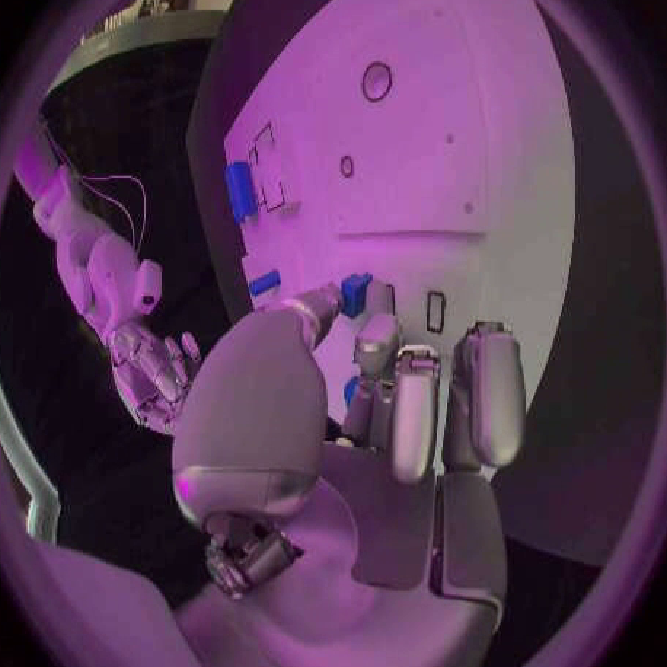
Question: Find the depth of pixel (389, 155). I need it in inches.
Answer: Roughly 4.0in from the viewpoint.

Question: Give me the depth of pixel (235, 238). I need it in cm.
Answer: Roughly 32.2cm from the viewpoint.

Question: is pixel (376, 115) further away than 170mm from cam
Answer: No.

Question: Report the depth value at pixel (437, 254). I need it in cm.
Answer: It's roughly 10.9cm from the lens.

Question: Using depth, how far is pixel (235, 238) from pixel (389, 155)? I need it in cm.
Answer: Close to 31.5cm.

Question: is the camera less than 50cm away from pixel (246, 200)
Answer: Yes.

